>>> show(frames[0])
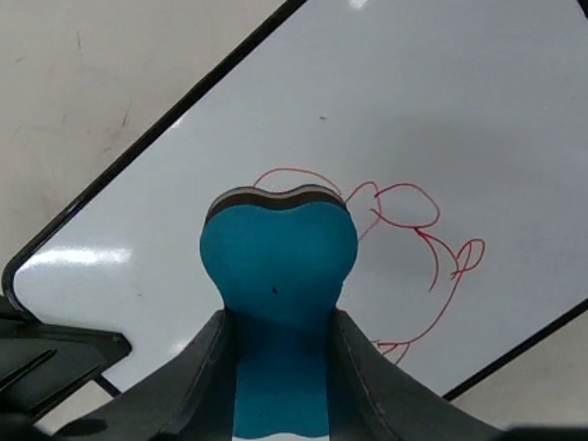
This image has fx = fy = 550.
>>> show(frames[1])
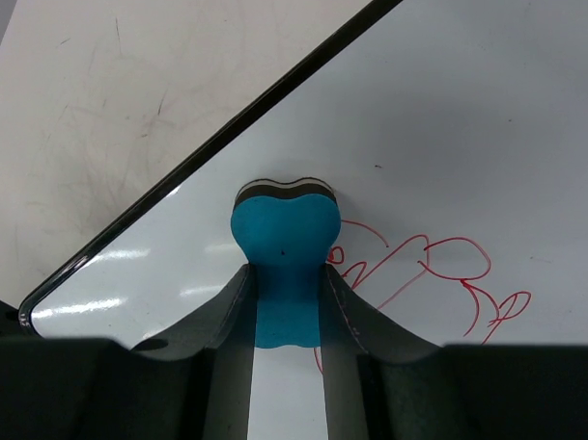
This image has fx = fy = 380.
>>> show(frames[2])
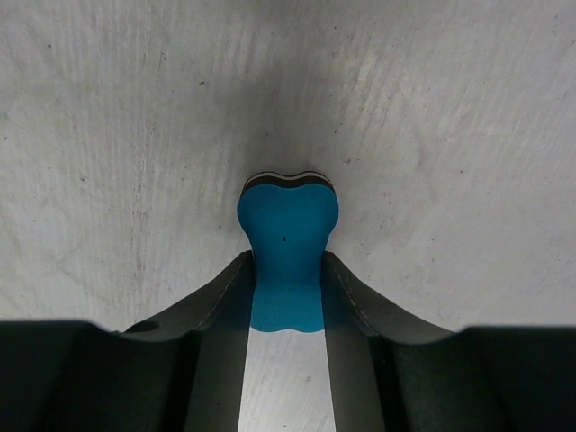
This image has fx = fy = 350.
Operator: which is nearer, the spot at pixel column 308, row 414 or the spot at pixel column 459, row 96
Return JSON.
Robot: {"result": "spot at pixel column 459, row 96"}
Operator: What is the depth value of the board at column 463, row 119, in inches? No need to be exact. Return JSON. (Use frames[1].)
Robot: {"result_in": 6}
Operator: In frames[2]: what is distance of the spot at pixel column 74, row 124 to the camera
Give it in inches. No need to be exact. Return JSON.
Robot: {"result_in": 6}
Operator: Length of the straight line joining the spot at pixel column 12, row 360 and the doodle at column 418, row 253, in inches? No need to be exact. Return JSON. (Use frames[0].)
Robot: {"result_in": 8}
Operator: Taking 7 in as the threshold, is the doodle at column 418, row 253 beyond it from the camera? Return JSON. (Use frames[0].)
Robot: {"result": true}
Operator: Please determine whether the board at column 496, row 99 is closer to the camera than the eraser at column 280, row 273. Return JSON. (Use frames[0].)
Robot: {"result": false}
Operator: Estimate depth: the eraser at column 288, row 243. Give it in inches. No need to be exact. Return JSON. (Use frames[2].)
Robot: {"result_in": 6}
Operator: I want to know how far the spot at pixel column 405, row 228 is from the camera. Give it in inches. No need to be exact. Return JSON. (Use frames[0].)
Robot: {"result_in": 11}
